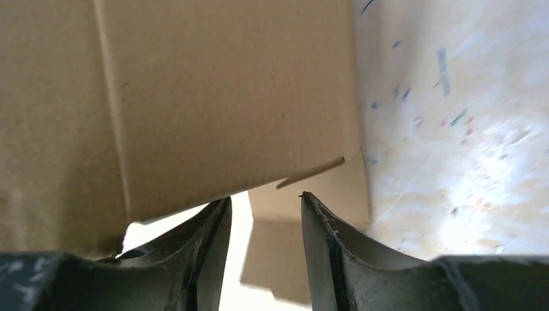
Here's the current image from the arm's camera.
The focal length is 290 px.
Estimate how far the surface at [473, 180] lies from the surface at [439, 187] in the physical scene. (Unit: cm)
1.7 cm
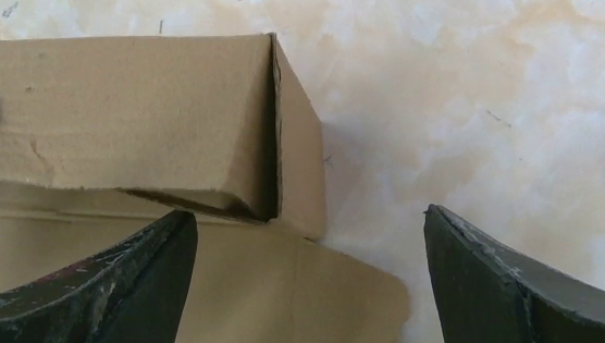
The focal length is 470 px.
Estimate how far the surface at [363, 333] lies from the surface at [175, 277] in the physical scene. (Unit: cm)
9.9 cm
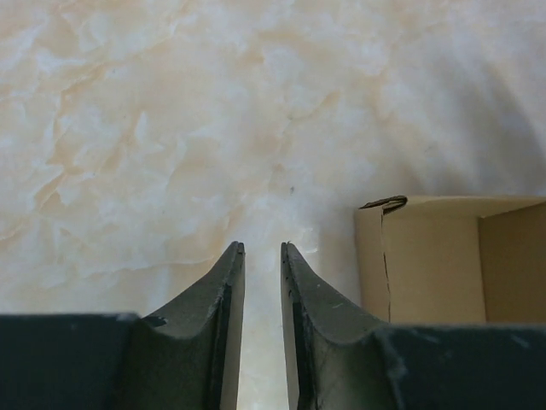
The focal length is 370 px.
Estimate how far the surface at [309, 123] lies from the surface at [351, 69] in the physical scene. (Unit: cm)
5.1 cm
